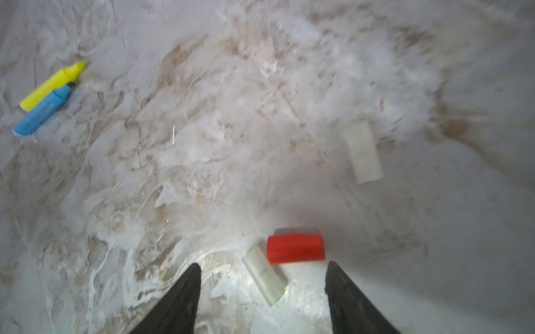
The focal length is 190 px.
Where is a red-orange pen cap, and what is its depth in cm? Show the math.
Pixel: (296, 248)
Opposite edges: (266, 250), (324, 245)
Apparent size = √((324 - 266)² + (250 - 245)²) = 58 px
Physical size ≈ 3.9 cm
Distance from the camera = focal length × physical size / apparent size = 190 × 3.9 / 58 = 12.8 cm
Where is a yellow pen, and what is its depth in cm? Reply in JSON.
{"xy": [53, 85], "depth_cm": 23.5}
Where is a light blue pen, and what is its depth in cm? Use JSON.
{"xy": [43, 112], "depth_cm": 24.2}
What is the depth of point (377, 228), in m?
0.122
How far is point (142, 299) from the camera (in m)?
0.180
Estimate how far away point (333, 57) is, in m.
0.140
